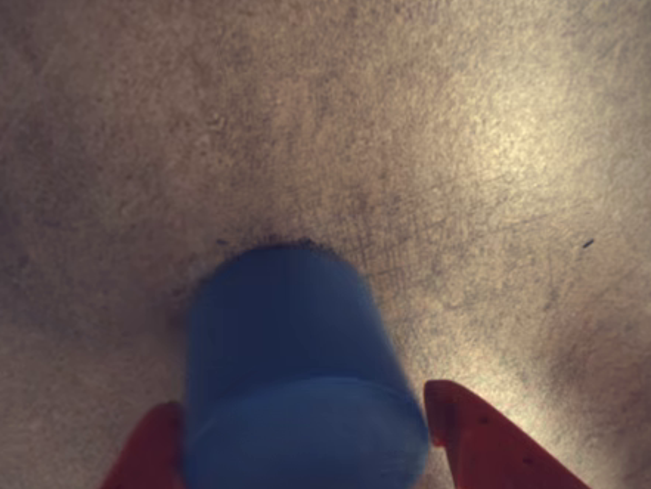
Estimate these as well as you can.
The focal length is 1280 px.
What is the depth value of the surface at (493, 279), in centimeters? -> Roughly 17.2 cm.
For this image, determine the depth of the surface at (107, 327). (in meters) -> It's about 0.150 m away.
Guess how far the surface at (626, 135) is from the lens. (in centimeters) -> Approximately 15.3 cm.
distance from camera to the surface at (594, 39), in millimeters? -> It's 134 mm away.
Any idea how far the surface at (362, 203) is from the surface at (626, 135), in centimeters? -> Roughly 3.8 cm.
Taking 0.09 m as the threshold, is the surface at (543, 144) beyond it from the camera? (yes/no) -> Yes
